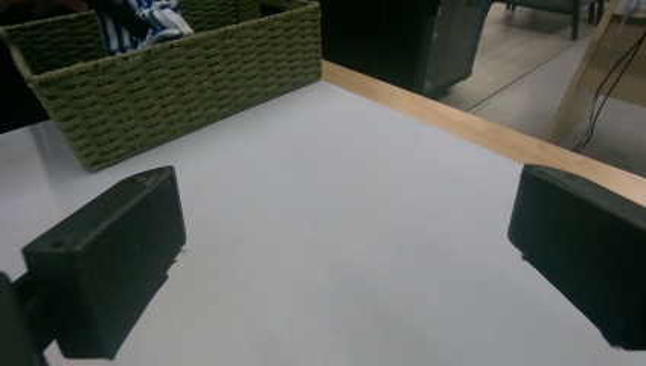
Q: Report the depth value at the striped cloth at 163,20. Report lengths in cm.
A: Close to 43.4cm.
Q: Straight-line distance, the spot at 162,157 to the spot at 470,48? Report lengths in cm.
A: That's roughly 208.7cm.
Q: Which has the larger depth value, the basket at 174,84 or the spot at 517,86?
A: Probably the spot at 517,86.
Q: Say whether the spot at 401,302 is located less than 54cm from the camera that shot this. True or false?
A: True
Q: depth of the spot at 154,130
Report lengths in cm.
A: I'd say 41.6cm.
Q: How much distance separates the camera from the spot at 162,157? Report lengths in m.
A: Depth: 0.415m.
